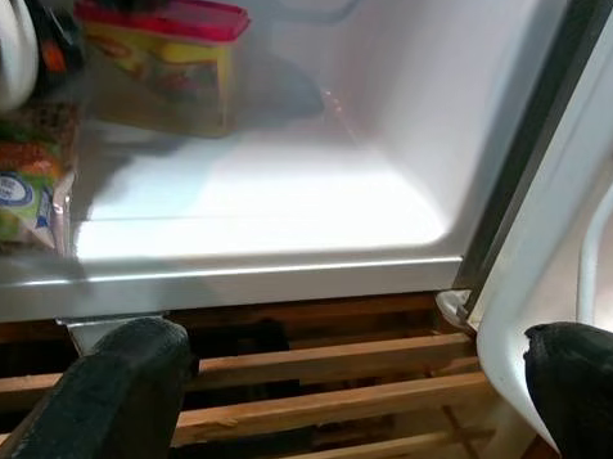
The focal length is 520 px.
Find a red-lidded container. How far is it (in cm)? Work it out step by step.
Pixel: (163, 66)
Edges: (90, 52), (236, 72)
Span in pixels = sqrt((236 - 90)**2 + (72 - 52)**2) = 147 px
Actual span ~ 8.9 cm
Distance from the camera = focal length * actual span / span in pixels = 520 * 8.9 / 147 = 31.5 cm
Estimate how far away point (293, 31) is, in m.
0.388
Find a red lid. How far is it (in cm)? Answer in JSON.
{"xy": [195, 18], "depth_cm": 31.5}
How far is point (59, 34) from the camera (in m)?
0.270
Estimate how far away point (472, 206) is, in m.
0.269
